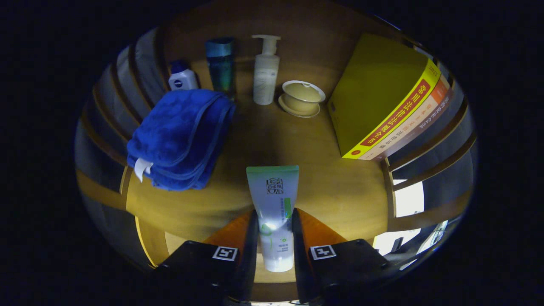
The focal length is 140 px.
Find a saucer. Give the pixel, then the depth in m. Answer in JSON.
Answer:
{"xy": [301, 98], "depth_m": 0.227}

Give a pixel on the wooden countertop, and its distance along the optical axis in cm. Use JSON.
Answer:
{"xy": [331, 178], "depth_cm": 21.8}

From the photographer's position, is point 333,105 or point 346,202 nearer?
point 346,202

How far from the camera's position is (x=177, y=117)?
149 mm

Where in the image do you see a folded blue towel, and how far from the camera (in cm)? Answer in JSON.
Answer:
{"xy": [180, 136], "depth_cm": 14.8}

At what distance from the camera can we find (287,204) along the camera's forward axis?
12.1 cm

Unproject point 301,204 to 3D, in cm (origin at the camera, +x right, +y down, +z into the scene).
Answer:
(3.8, 7.7, 19.2)

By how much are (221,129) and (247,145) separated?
5.7cm

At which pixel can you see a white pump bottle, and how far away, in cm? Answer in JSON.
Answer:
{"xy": [265, 72], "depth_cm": 21.1}

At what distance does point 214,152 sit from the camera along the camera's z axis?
189 mm

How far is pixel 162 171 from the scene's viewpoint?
144mm

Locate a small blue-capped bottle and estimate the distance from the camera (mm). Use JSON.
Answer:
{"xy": [182, 76], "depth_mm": 193}

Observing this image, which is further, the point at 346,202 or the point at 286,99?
the point at 286,99

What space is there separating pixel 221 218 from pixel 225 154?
117 millimetres

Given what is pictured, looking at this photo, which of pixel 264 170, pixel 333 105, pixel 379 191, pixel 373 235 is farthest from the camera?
pixel 333 105

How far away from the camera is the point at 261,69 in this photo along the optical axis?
0.205 meters

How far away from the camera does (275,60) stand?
190 millimetres

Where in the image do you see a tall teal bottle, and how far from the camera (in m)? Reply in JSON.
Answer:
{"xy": [221, 63], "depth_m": 0.181}

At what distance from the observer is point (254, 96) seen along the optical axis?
27.8cm

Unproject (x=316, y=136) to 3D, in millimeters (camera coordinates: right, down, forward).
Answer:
(80, -50, 261)

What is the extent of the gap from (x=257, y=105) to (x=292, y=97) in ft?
0.300

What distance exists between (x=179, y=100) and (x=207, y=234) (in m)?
0.239

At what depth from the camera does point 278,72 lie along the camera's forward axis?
0.777 ft
